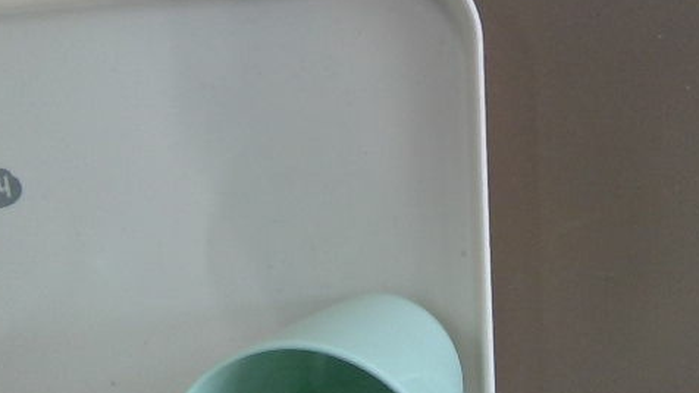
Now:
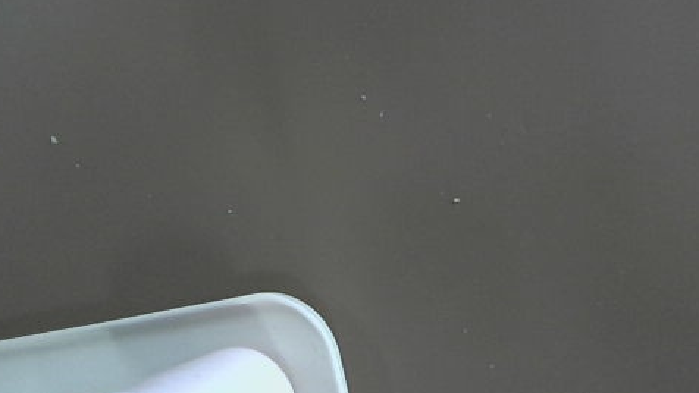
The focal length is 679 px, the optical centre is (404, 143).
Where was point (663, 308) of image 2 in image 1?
out of view
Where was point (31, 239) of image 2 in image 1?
out of view
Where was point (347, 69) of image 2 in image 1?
out of view
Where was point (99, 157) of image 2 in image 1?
out of view
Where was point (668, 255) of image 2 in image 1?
out of view
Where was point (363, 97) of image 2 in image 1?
out of view
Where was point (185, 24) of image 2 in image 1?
out of view
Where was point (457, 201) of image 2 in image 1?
out of view
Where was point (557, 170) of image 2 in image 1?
out of view
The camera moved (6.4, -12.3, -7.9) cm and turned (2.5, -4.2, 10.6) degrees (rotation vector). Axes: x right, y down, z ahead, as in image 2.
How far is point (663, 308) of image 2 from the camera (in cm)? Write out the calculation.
In image 1: out of view, so can't triangulate
Depth ≈ 27.3 cm
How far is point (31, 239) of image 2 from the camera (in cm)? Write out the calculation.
In image 1: out of view, so can't triangulate
Depth ≈ 35.7 cm
